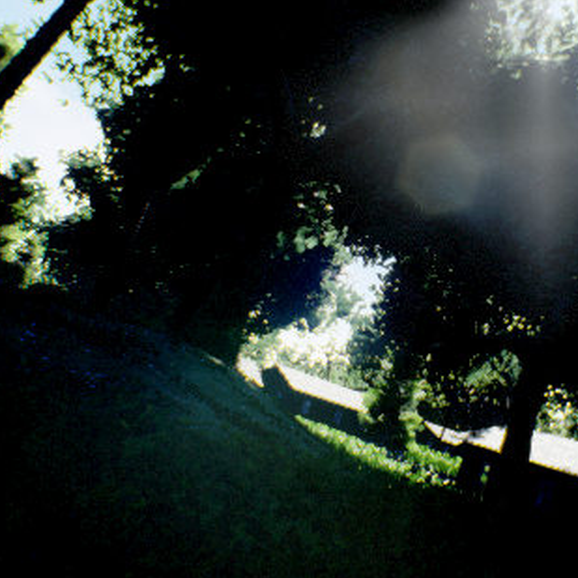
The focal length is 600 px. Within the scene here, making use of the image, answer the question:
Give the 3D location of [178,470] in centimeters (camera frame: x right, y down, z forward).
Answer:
(-95, 164, 599)

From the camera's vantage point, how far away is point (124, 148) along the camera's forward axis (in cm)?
5825

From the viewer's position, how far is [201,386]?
16424mm

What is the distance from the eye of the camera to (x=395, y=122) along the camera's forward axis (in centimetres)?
2973

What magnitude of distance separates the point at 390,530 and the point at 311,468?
125cm

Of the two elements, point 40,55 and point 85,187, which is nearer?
point 40,55

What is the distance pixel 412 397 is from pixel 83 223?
140ft

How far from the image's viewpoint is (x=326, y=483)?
6.75 metres

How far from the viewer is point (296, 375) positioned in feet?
261

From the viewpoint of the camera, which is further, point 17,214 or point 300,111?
point 17,214

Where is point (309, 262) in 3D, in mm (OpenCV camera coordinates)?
(2118, -2426, 55194)

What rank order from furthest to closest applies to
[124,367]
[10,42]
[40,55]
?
[10,42]
[40,55]
[124,367]

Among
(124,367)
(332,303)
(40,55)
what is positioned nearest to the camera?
(124,367)

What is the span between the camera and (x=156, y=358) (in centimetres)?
1646

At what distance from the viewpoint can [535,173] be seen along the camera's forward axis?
22907mm

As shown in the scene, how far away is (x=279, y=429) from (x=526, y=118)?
1674 cm

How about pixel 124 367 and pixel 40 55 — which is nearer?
pixel 124 367

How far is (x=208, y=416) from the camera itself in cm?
1385

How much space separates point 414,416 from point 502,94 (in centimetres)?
6295

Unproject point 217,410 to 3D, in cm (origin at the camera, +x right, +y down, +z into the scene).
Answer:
(-149, 274, 1464)

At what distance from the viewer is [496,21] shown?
73.3ft

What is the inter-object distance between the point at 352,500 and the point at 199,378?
10.6 m

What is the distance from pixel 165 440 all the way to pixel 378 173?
21671mm
